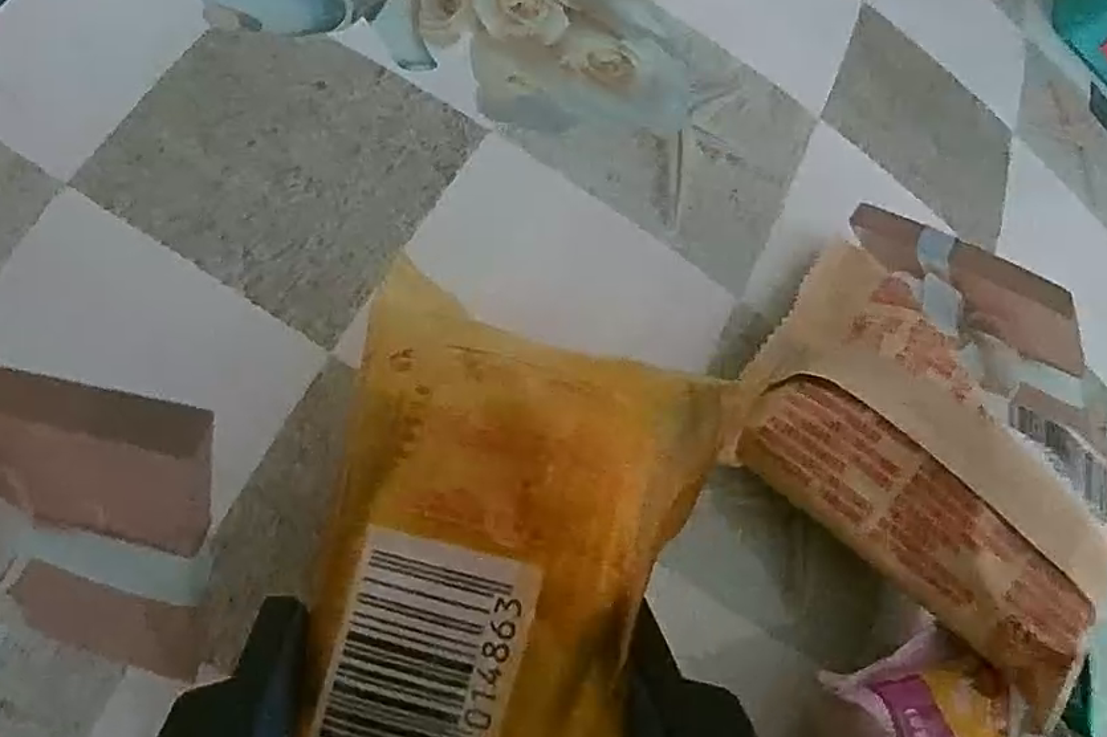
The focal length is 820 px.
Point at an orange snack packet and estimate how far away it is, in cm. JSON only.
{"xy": [513, 483], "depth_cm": 11.2}
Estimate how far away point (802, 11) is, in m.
0.198
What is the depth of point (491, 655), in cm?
10.5
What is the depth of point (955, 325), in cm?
18.5
